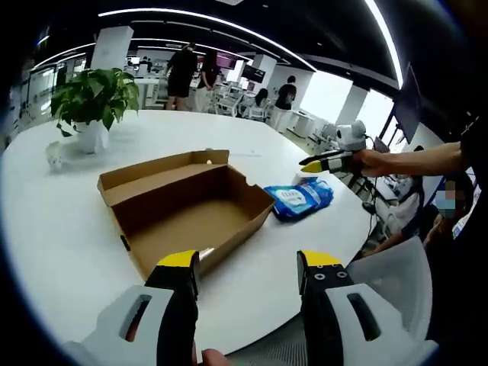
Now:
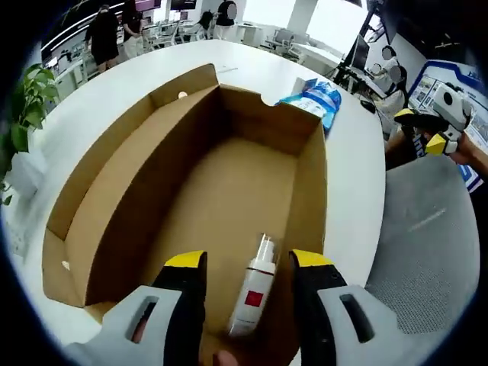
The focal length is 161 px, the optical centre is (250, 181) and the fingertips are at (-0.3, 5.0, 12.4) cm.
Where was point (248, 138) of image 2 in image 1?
[235, 202]
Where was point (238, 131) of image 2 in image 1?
[233, 197]
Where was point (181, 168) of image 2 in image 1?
[190, 199]
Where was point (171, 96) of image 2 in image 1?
[203, 159]
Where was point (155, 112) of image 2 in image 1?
[190, 164]
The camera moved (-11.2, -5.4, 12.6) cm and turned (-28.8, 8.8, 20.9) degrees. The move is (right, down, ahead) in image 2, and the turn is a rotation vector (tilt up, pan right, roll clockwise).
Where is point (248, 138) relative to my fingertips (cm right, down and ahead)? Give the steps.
Match in image 1: (235, 202)
Lens distortion: small
Without the rotation = (235, 202) rotated by (28.8, -8.8, -20.9) degrees = (202, 129)
Shift in x = 202 - 248 = -46 px
Pixels from centre = 202 - 250 = -48 px
Depth = (focal length * move right - pixels from centre * move ahead) / shift = (161 * (-11.2) - (-48) * 12.6) / (-46) = (-1803.2 - (-604.8)) / (-46) = -1198.4 / (-46) = 26.1 cm
Right of the camera ~ -0.3 cm
Down from the camera ~ -7.2 cm
From the fingertips = (right, down, depth) - fingertips = (-0.3, -7.2, 26.1) - (-0.3, 5.0, 12.4) = (0.0, -12.2, 13.7) cm
Between the fingers? no
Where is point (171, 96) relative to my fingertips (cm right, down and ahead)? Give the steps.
Match in image 1: (203, 159)
Lens distortion: too large to triangulate
Depth by eye ~ 22.7 cm
Right of the camera ~ -13.7 cm
Down from the camera ~ -14.9 cm
From the fingertips = (right, down, depth) - fingertips = (-13.7, -14.9, 22.7) - (-0.3, 5.0, 12.4) = (-13.4, -19.9, 10.3) cm
Between the fingers? no
